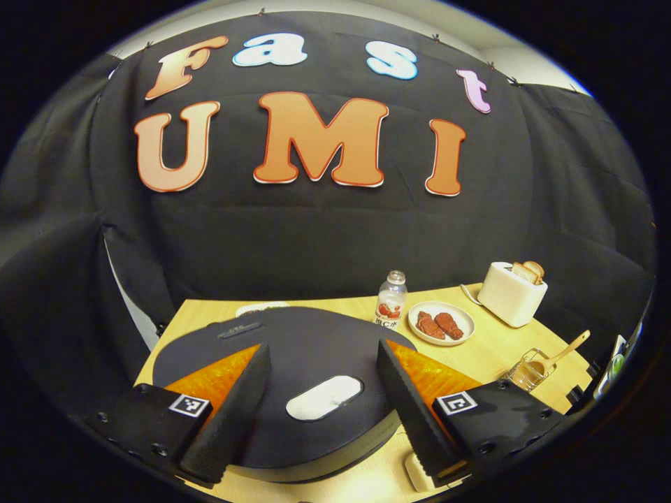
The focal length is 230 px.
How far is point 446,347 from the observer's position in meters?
0.45

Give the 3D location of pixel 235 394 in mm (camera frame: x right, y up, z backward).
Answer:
(-45, -76, -76)

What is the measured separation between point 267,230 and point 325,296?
0.31 metres

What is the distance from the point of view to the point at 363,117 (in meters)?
0.51

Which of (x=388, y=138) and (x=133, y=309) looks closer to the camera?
(x=388, y=138)

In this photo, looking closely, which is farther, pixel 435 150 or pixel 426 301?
pixel 426 301

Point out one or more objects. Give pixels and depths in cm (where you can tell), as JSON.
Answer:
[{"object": "small clear bottle", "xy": [391, 298]}, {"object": "rice cooker", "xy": [298, 348]}, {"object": "clear glass chopstick holder", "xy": [528, 372]}, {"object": "wooden spoon", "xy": [563, 351]}, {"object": "pale oval button", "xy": [324, 398], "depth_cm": 11.4}, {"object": "white toaster", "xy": [511, 292]}]

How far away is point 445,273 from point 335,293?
17.05 inches

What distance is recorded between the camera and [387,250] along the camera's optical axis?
69.9 cm

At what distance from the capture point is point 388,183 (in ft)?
2.00

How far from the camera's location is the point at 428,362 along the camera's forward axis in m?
0.11

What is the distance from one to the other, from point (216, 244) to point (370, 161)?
0.53m

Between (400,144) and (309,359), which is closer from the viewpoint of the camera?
(309,359)

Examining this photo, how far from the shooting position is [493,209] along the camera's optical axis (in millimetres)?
711

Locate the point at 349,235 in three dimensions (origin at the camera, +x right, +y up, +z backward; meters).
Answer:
(0.040, 0.055, -0.655)

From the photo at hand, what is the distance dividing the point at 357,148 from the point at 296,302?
0.54m

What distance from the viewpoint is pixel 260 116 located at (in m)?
0.46

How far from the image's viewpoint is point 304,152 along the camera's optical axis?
1.735 feet
